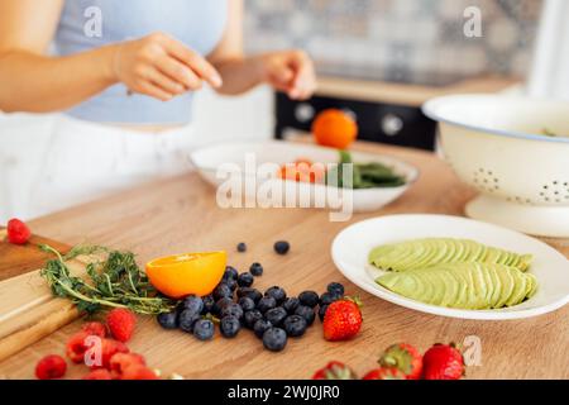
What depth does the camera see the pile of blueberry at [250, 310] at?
That's 0.817 meters.
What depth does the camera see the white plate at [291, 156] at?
That's 1.309 meters.
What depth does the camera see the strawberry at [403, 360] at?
That's 0.734 meters.
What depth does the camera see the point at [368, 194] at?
That's 1.105 meters.
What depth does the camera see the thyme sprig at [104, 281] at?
That's 0.833 meters.
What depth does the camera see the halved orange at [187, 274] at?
That's 0.821 meters.
